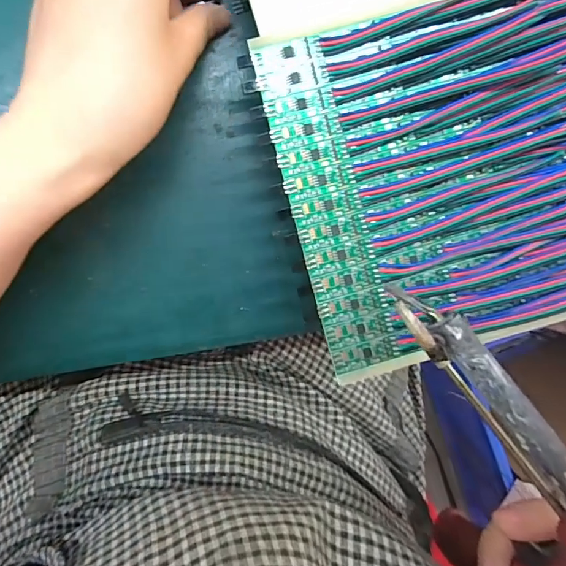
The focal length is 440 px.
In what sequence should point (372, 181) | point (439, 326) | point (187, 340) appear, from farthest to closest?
point (187, 340), point (372, 181), point (439, 326)

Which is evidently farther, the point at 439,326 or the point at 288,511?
the point at 288,511

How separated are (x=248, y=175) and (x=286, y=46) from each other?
0.225ft

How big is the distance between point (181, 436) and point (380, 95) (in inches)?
8.94

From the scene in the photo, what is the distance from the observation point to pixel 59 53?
0.499 ft

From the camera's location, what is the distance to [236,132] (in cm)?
23.0

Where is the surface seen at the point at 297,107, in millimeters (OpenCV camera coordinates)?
(6, -82, 197)

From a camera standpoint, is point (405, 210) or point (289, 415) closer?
point (405, 210)

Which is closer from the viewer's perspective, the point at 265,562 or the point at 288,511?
the point at 265,562

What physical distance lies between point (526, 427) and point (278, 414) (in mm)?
173

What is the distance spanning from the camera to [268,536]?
192 millimetres

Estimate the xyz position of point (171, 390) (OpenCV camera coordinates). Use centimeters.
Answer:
(-8.0, 7.3, 31.9)

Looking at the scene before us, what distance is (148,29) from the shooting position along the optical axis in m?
0.157

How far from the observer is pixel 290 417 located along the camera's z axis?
0.321 metres

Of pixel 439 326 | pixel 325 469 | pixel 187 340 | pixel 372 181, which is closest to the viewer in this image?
pixel 439 326

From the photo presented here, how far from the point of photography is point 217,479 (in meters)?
0.273

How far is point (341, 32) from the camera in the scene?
0.638 ft

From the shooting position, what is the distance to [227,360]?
1.185 ft

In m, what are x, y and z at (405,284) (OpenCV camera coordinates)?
(0.057, -0.001, 0.219)

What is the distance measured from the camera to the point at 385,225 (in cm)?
21.2

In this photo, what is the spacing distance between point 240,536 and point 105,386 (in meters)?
0.169

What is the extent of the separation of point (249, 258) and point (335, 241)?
0.054 m

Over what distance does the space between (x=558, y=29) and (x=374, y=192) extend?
0.108 metres
